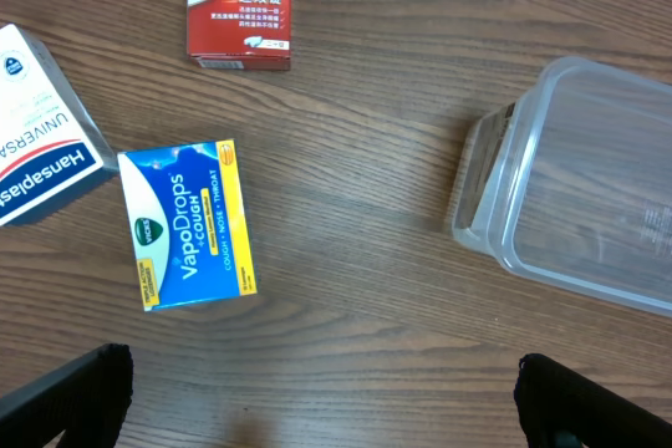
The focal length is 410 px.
Relative to the white Hansaplast box @ (4, 111), the blue-yellow box @ (181, 182) is on the right in the image.
Left/right direction to push the red box @ (239, 29) to the white Hansaplast box @ (4, 111): left.
In this shot, the vertical image direction of the red box @ (239, 29) with respect to the white Hansaplast box @ (4, 111) is up.
In this shot, the vertical image direction of the blue-yellow box @ (181, 182) with respect to the white Hansaplast box @ (4, 111) is down.
